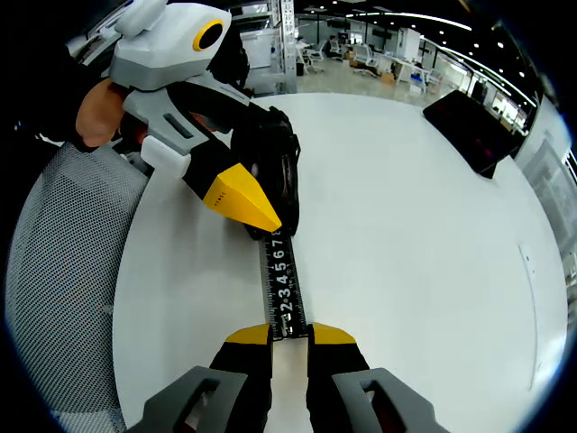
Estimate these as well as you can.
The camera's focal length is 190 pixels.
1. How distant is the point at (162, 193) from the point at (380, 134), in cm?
Roughly 34.7 centimetres
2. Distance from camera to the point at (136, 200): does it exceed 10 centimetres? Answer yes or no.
Yes
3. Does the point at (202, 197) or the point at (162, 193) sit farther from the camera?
The point at (162, 193)
